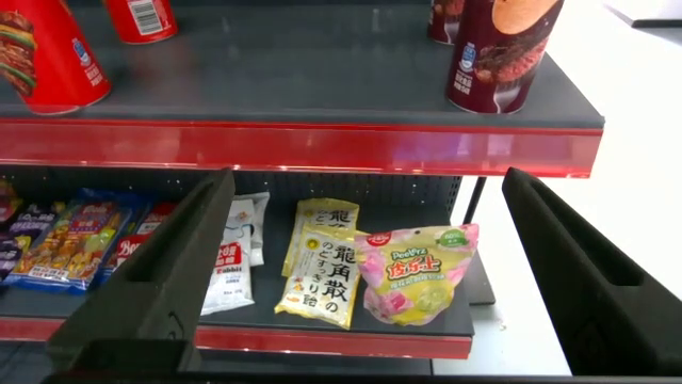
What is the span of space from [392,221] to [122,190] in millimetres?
600

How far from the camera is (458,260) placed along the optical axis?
0.52 meters

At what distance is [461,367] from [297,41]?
103.8 centimetres

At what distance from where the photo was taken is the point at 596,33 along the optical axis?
8.126 feet

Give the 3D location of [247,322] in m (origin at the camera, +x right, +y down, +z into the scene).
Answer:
(-0.162, 0.218, 0.598)

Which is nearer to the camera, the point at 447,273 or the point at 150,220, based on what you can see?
the point at 447,273

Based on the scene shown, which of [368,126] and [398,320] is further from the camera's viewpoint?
[398,320]

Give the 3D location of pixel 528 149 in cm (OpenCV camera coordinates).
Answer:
(14.7, -3.6, 28.0)

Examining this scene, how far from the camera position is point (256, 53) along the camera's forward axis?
381mm

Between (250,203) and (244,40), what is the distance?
0.37m

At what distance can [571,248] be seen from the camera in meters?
0.09

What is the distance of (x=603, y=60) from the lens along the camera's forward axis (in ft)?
7.40

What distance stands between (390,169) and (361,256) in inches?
9.85

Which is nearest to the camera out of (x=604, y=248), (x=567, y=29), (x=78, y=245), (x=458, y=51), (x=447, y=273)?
(x=604, y=248)

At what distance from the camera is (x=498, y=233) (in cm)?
136.6

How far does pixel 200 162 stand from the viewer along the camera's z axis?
28.9 centimetres

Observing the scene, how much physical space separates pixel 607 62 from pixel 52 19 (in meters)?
2.85

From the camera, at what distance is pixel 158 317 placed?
0.241 feet

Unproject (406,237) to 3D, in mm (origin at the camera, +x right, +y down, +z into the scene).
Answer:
(88, 59, 487)

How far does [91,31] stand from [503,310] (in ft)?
4.17

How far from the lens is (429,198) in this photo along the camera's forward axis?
0.77m

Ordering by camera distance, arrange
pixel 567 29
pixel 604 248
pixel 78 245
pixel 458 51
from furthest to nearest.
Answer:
pixel 567 29, pixel 78 245, pixel 458 51, pixel 604 248

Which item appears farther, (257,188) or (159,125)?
(257,188)
